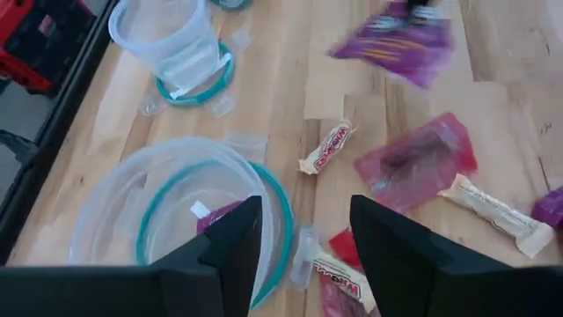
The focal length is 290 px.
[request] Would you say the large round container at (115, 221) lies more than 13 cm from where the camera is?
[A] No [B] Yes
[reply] B
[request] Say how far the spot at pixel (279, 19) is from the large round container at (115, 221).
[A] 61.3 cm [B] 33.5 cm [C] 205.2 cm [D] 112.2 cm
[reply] B
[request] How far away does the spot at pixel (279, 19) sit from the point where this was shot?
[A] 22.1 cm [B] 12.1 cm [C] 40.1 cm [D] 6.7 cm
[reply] C
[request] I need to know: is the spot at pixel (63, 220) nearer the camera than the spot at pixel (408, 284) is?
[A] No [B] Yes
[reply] A
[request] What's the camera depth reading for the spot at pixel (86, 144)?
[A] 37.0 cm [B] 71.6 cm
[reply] A
